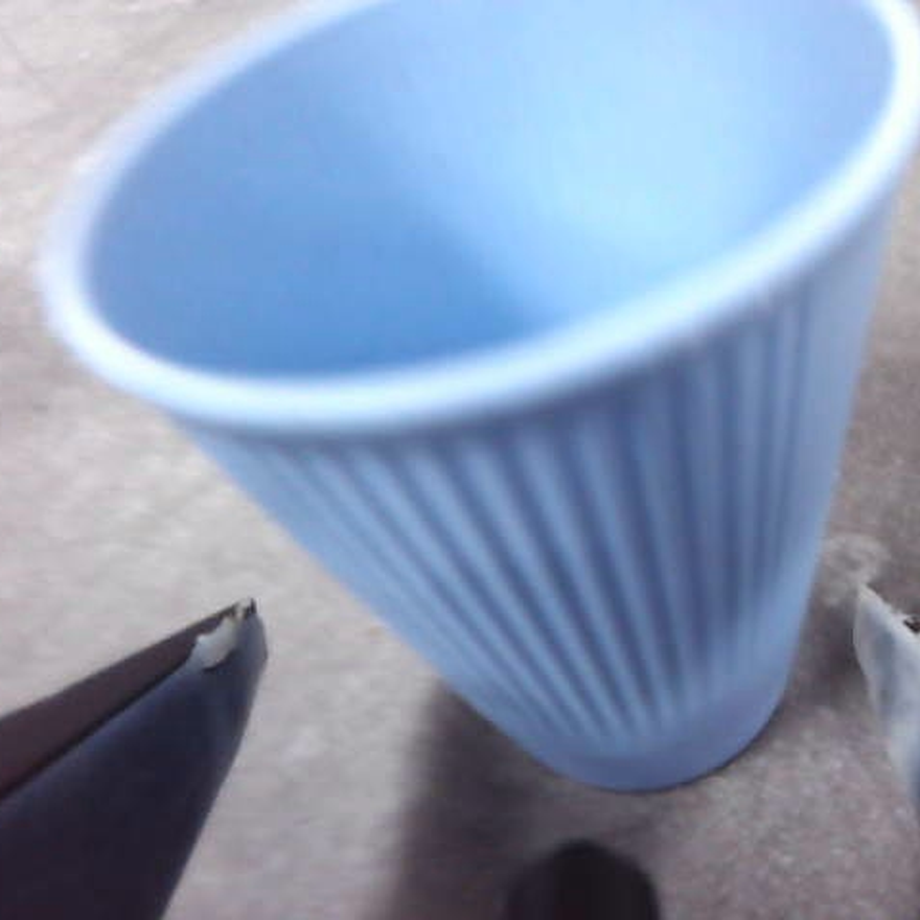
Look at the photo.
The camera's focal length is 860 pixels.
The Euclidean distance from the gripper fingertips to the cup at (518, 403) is 8 cm.
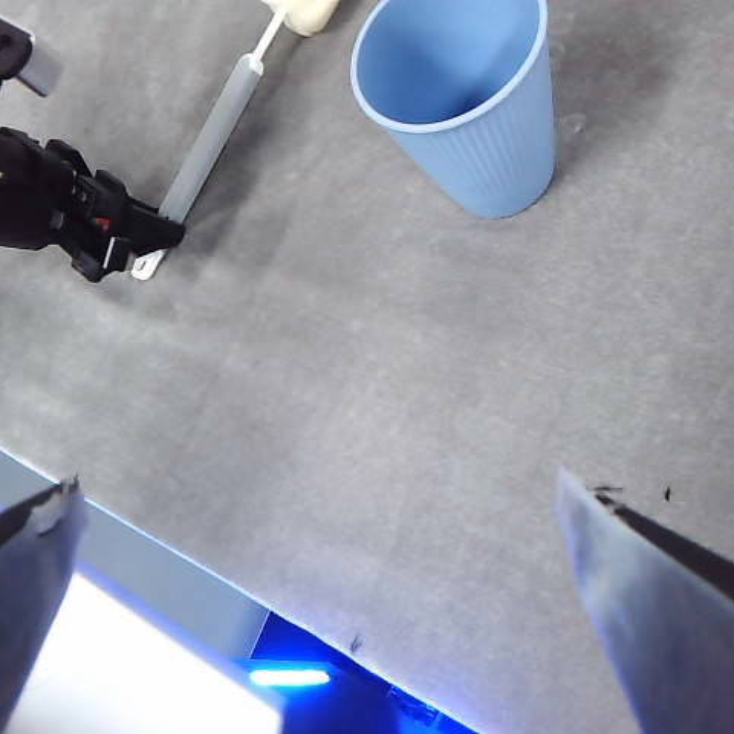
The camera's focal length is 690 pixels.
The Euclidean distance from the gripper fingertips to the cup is 29 cm.
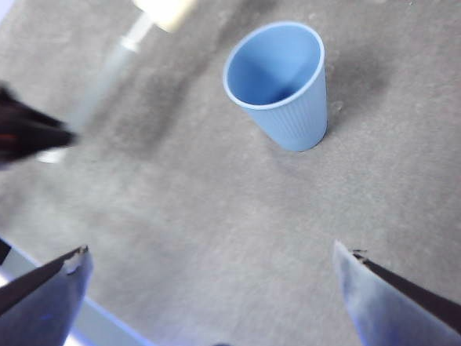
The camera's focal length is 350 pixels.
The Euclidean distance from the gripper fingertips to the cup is 26 cm.
